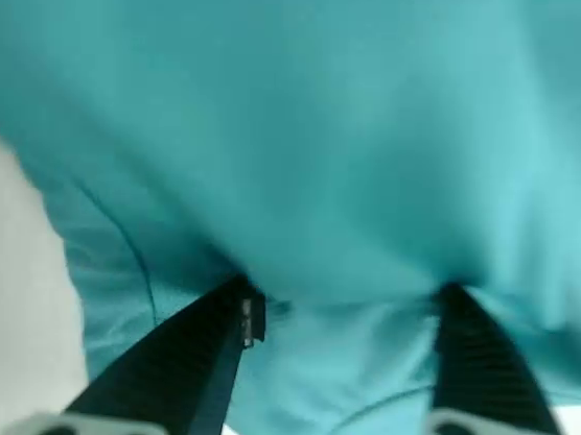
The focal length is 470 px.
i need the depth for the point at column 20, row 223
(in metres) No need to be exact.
approx. 0.12 metres
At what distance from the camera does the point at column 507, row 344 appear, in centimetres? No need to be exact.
approx. 10 centimetres
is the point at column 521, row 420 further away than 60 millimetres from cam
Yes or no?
yes
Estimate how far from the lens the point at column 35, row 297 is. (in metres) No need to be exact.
approx. 0.12 metres
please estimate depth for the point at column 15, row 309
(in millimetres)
approx. 124 millimetres
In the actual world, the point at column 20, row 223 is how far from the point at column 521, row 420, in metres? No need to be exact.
approx. 0.12 metres
